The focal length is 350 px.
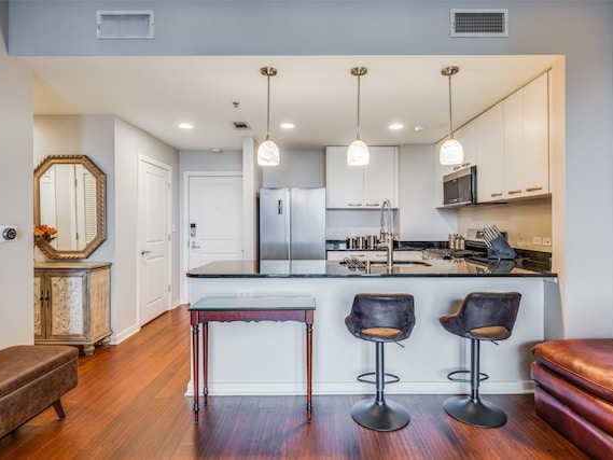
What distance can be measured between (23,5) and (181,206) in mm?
3101

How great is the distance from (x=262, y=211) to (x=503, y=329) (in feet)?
10.4

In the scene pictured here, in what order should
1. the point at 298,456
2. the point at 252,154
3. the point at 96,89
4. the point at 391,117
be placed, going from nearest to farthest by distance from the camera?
the point at 298,456
the point at 96,89
the point at 391,117
the point at 252,154

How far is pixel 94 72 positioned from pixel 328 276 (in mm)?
2277

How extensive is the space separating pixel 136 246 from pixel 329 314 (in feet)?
8.60

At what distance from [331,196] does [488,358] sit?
2945mm

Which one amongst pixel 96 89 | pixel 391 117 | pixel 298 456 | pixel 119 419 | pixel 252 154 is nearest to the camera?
pixel 298 456

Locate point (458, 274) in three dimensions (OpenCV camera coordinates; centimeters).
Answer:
(103, 30, 238)

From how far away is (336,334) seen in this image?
2543mm

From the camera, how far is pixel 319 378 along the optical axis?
253 cm

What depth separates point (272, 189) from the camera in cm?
469

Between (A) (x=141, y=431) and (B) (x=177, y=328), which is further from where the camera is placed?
(B) (x=177, y=328)

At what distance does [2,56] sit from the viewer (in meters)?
2.36

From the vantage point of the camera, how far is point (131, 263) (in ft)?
12.9

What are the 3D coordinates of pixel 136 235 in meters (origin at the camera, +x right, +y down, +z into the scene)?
(-1.94, 0.06, 4.04)

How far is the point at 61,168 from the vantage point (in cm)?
360

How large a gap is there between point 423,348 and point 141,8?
3.06 m

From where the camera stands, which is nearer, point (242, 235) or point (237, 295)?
point (237, 295)

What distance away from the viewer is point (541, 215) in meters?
3.17

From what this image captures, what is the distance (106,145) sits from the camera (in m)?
3.61

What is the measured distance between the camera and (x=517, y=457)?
1829mm

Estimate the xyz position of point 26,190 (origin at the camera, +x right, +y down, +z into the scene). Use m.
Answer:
(-2.00, -0.29, 2.54)
